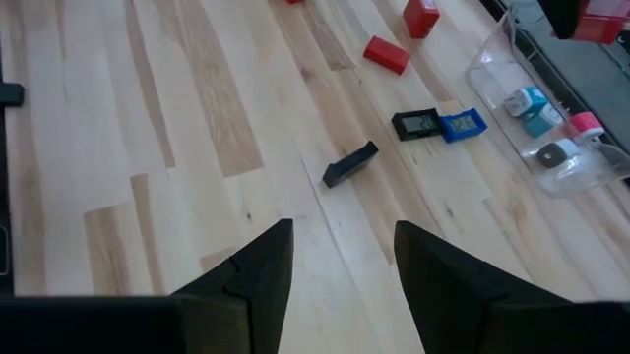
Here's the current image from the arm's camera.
Check the photo: how much farther is the surface at (x=342, y=129) than the surface at (x=22, y=193)? 107 mm
how much behind the surface at (x=423, y=325) is the surface at (x=24, y=116) 241 mm
what is distance of the surface at (x=117, y=265) to the camera 284 mm
What depth does the camera see the surface at (x=334, y=263) at? 325 mm
